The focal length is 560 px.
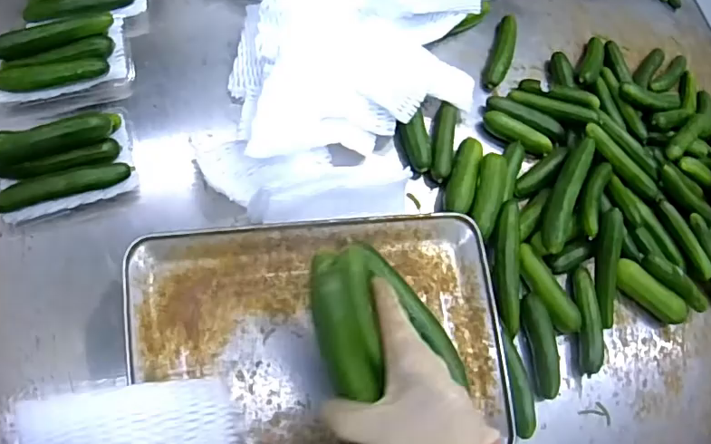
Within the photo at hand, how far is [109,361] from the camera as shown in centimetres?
51.7

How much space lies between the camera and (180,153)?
61.6cm

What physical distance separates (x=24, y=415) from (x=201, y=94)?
442 millimetres

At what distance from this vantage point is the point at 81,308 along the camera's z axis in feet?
1.73

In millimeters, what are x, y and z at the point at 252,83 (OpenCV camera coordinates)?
(-121, -167, 645)

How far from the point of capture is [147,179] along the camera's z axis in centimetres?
60.1

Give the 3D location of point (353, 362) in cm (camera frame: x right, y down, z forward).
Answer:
(0.0, 9.4, 36.6)

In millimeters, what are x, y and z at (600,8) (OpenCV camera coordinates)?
(477, -408, 936)

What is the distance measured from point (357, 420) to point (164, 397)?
0.14 m

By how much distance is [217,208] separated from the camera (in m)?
0.60

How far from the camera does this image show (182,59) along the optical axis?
2.198 ft

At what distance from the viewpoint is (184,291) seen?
0.46 meters

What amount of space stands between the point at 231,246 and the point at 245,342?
8.5 centimetres

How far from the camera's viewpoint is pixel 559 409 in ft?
2.04

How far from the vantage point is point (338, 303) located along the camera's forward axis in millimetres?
366

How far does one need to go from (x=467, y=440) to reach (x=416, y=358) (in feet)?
0.22

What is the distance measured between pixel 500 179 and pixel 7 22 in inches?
29.10
